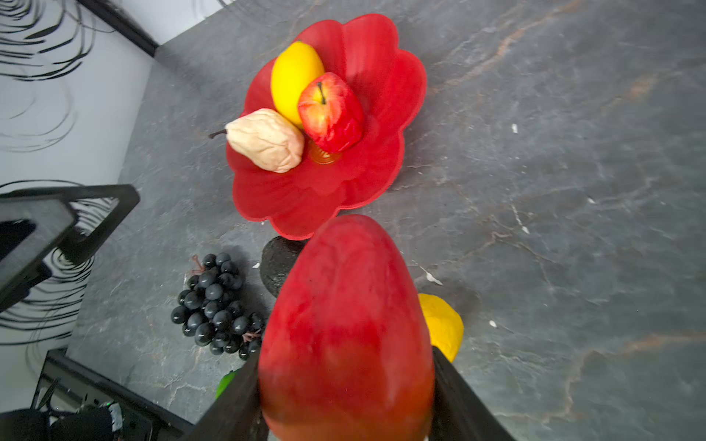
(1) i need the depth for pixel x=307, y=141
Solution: Estimated at 33 cm.
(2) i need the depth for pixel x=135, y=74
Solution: Estimated at 66 cm.
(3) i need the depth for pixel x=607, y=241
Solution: Estimated at 18 cm.
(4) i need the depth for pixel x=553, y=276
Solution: Estimated at 19 cm.
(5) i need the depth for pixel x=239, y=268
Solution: Estimated at 34 cm.
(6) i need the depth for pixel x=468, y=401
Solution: Estimated at 6 cm.
